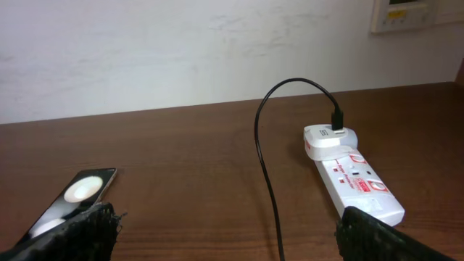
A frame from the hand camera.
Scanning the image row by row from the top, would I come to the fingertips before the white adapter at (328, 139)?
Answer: No
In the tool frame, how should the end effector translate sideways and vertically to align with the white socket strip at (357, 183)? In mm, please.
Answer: 159 millimetres to the right, then 112 millimetres down
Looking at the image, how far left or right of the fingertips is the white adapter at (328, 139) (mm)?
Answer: 137 millimetres to the right
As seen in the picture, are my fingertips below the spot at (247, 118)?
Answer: Yes
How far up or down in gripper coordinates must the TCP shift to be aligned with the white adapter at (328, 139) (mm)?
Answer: 79 millimetres down
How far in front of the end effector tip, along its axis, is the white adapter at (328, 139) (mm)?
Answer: About 226 millimetres
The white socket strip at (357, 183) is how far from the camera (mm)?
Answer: About 295 millimetres
